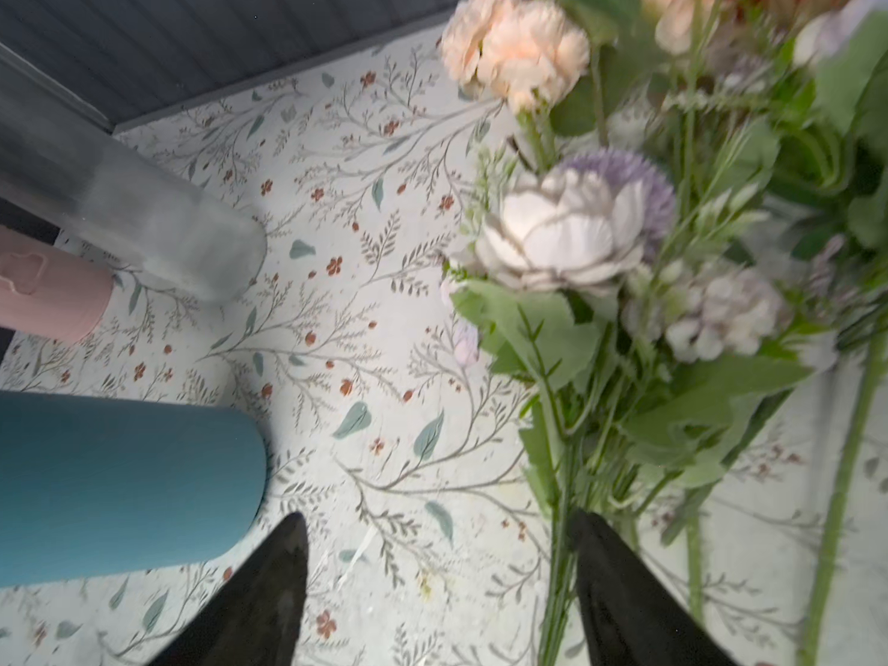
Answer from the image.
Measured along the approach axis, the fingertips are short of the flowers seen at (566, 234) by 6.0 cm.
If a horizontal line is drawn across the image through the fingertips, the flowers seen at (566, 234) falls above it.
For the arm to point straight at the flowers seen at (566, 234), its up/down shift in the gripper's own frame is 4.9 cm up.
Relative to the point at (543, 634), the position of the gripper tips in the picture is higher.
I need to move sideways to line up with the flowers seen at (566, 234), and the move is 4.0 cm right.
